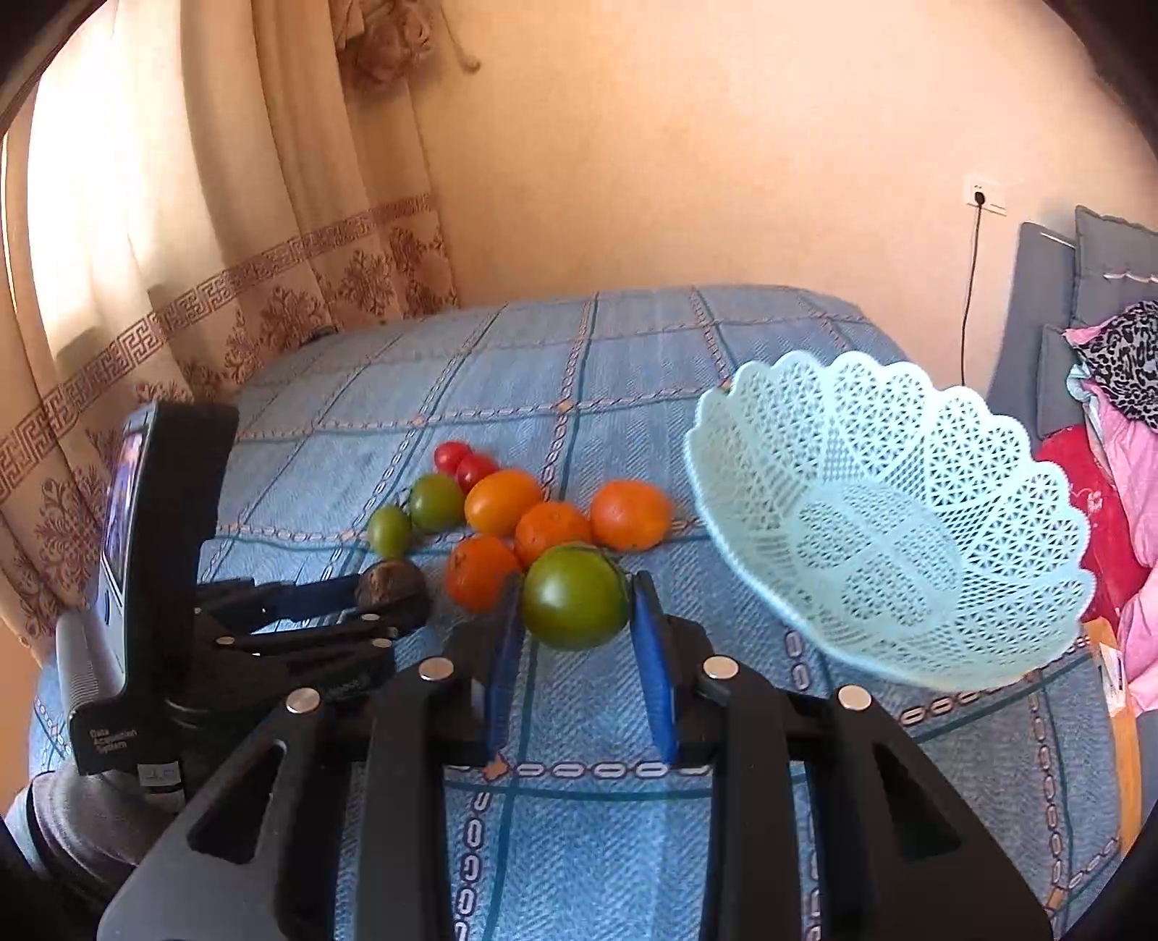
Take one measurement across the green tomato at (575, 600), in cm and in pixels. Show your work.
Real span ≈ 2.9 cm
Opposite edges: (575, 543), (575, 649)
Span in the image = 649 - 543 = 106 px
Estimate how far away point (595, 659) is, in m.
0.185
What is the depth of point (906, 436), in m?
0.222
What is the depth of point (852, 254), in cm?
89.6
